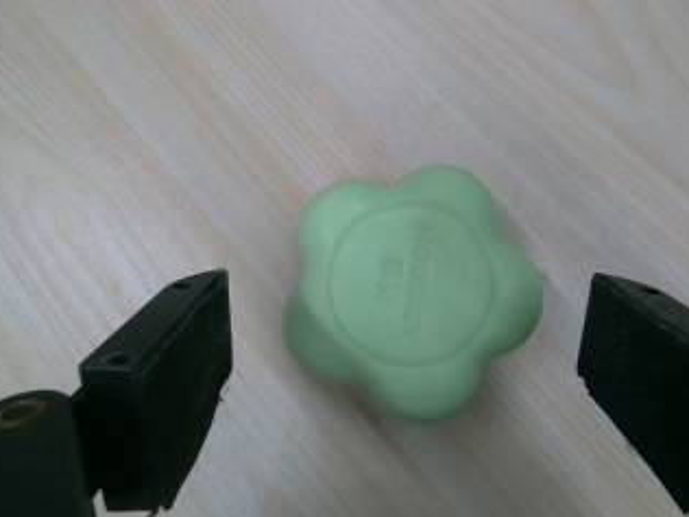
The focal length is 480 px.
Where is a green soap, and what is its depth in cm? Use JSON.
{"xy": [415, 299], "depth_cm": 11.1}
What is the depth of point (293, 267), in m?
0.148
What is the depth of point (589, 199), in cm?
14.9
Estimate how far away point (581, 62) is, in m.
0.155
